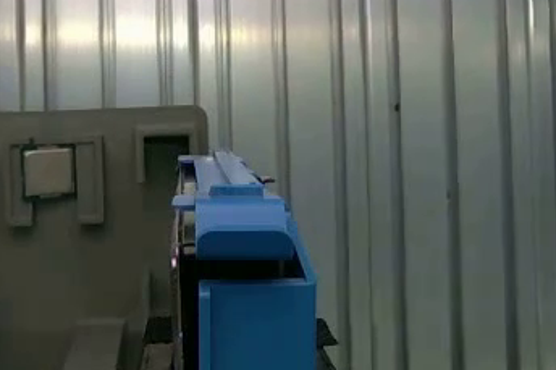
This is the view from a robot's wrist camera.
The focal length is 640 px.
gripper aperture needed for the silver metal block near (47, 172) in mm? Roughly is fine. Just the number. 31
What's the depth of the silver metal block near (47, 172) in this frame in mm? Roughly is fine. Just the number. 425
